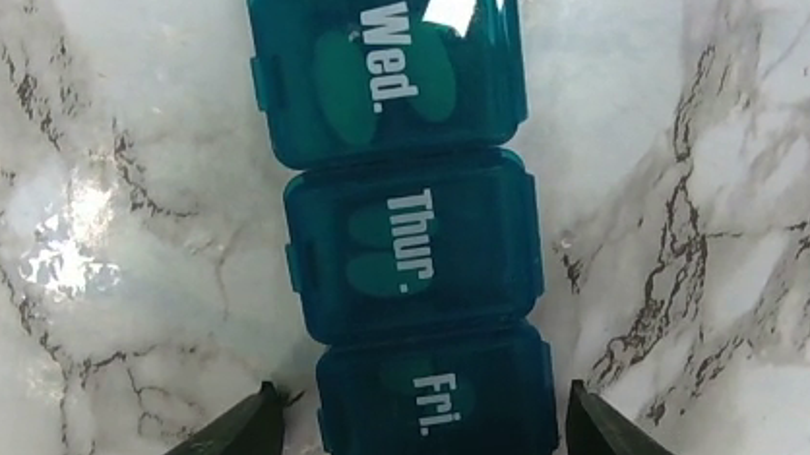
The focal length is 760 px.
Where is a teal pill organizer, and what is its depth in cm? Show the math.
Position in the image: (384, 62)
Edge pixels: (255, 77), (521, 48)
Size in pixels = √((521 - 255)² + (77 - 48)²) = 268 px
True size ≈ 4.0 cm
Distance from the camera = focal length × true size / size in pixels = 760 × 4.0 / 268 = 11.3 cm
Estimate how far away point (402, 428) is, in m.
0.130
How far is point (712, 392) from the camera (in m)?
0.159
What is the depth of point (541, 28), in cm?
13.7
